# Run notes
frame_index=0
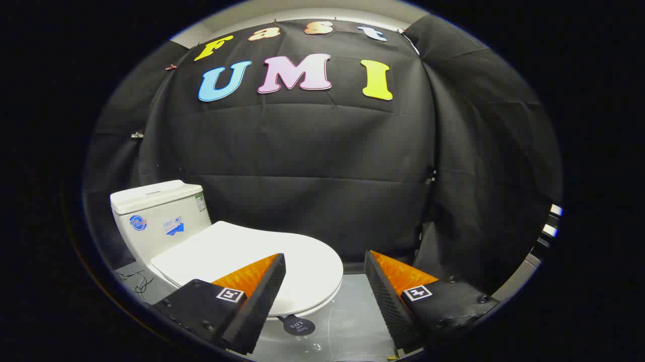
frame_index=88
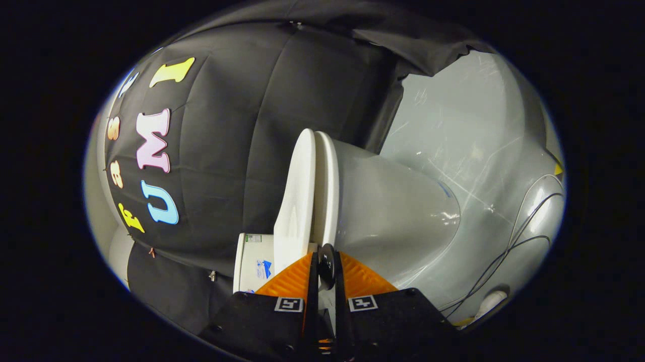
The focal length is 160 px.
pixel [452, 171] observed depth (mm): 366
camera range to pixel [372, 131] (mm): 723
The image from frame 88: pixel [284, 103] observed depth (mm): 577
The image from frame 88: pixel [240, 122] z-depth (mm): 568
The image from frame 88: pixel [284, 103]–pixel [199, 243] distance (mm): 1077
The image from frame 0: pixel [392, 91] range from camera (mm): 683
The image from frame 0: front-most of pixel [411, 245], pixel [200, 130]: pixel [200, 130]
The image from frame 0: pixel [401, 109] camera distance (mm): 706
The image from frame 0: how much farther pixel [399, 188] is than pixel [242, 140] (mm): 110
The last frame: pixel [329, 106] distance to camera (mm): 627
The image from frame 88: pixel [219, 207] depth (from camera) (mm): 727
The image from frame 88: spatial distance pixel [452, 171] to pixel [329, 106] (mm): 551
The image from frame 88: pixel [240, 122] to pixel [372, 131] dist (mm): 593
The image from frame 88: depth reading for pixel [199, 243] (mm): 796
